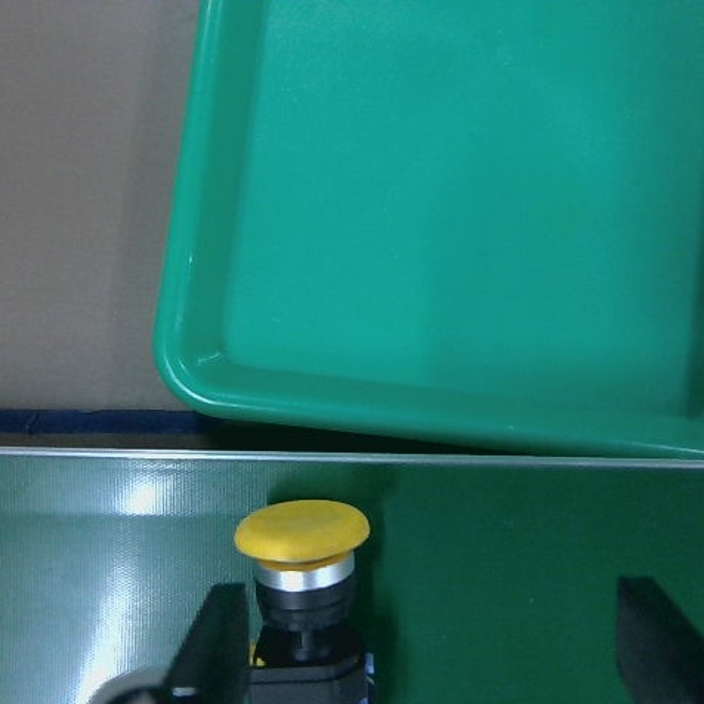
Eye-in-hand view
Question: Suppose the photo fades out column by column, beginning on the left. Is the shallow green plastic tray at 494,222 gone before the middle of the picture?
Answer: no

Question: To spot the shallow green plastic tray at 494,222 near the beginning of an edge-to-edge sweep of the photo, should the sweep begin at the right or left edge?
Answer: right

